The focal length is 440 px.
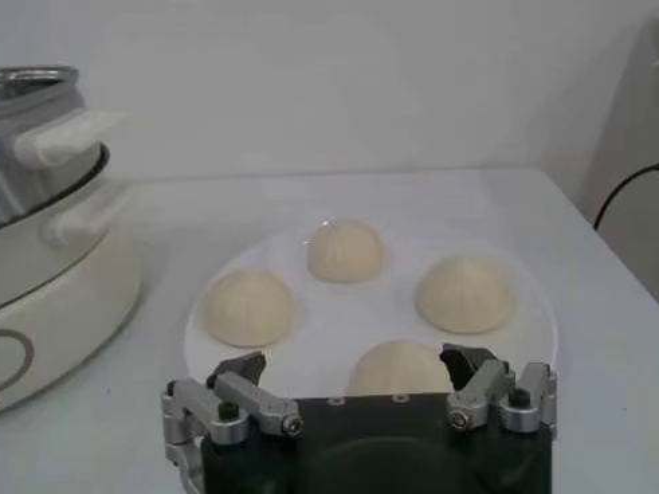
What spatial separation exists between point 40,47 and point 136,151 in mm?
189

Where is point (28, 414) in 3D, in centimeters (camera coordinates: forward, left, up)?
(34.3, 23.7, -13.2)

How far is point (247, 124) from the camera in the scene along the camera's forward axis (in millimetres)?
695

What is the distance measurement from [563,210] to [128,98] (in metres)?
0.649

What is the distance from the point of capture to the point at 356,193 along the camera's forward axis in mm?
660

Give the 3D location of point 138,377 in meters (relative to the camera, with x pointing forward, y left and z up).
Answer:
(0.367, 0.160, -0.110)

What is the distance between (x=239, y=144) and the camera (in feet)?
2.344

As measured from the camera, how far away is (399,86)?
0.649m

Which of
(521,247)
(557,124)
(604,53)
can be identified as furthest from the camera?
(557,124)

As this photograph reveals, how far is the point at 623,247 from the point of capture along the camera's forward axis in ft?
2.379

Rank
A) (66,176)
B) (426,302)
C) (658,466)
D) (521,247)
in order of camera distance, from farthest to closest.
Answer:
(521,247), (426,302), (66,176), (658,466)

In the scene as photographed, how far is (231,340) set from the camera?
0.375 metres

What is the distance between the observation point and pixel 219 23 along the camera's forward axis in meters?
0.618

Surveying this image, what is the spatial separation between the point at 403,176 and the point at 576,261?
11.87 inches

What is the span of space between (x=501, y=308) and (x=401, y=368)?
0.125m

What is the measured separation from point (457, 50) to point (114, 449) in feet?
2.009

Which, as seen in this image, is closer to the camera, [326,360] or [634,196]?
[326,360]

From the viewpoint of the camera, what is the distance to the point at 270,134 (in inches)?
27.67

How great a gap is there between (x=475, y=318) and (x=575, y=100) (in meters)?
0.443

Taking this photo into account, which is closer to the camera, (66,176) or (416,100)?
(66,176)

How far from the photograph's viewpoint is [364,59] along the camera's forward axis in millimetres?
632

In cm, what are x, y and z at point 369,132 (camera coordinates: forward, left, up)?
(69.1, -6.2, 17.8)

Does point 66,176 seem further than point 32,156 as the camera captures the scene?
Yes
